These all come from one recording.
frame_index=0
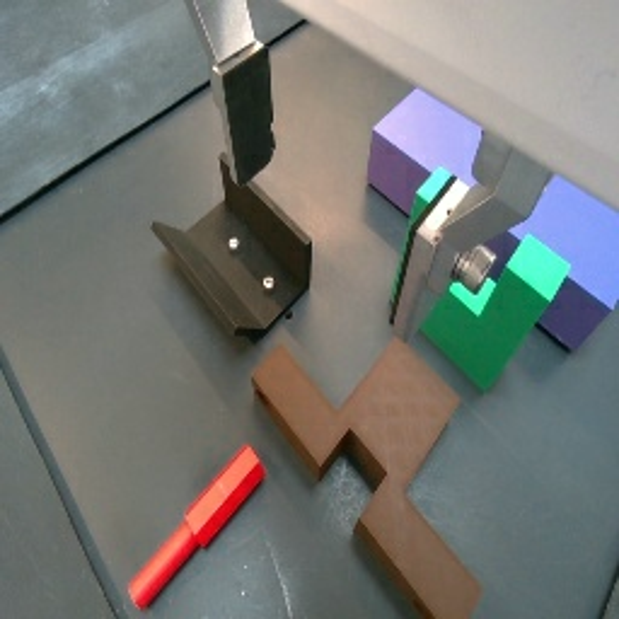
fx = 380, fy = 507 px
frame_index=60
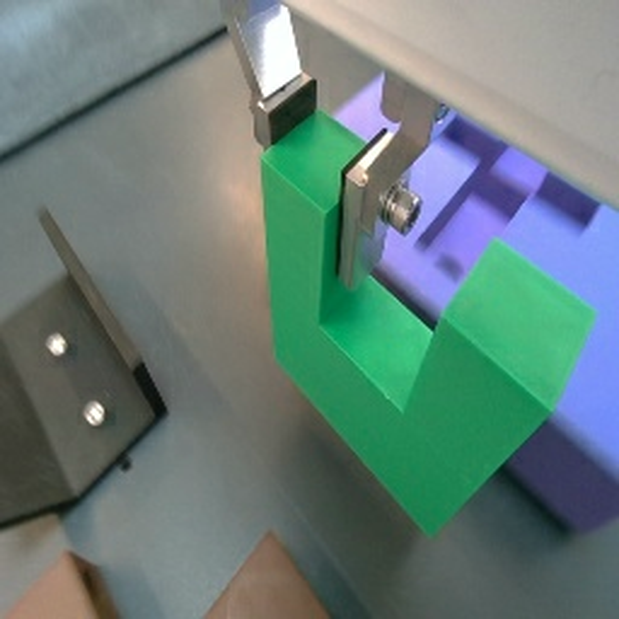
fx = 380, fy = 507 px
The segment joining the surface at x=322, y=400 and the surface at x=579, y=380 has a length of 122mm.
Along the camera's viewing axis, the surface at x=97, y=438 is 216mm out.
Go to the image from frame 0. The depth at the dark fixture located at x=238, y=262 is 359mm.
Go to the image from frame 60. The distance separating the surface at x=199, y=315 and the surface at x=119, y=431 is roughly 75mm.
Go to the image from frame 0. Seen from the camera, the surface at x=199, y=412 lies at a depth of 302mm.
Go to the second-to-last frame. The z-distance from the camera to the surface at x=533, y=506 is 272mm.
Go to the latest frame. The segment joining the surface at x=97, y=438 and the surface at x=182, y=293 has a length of 91mm.
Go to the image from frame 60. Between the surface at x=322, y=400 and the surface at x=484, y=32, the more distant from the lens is the surface at x=322, y=400.
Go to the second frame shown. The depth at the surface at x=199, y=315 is 262mm.
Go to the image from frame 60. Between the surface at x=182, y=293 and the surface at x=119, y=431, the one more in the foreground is the surface at x=119, y=431.
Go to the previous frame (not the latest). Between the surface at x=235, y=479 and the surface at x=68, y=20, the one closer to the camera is the surface at x=235, y=479.
